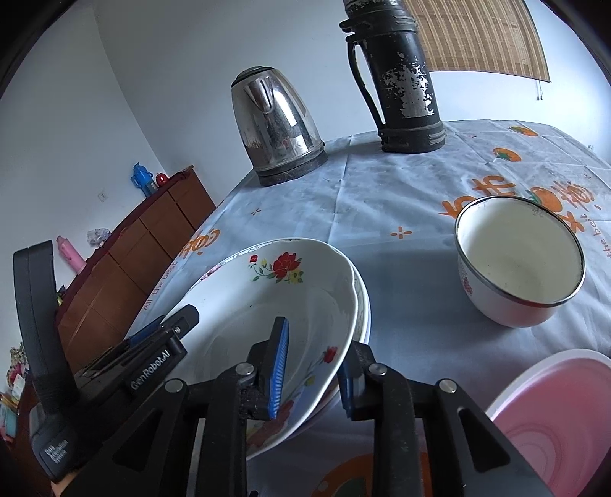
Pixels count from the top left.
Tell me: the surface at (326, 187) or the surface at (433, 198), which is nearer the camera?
The surface at (433, 198).
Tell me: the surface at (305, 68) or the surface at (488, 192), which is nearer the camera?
The surface at (488, 192).
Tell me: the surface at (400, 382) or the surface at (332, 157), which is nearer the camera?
The surface at (400, 382).
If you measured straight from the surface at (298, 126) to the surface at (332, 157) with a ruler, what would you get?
10.0 cm.
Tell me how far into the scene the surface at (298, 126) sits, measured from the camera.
40.2 cm.
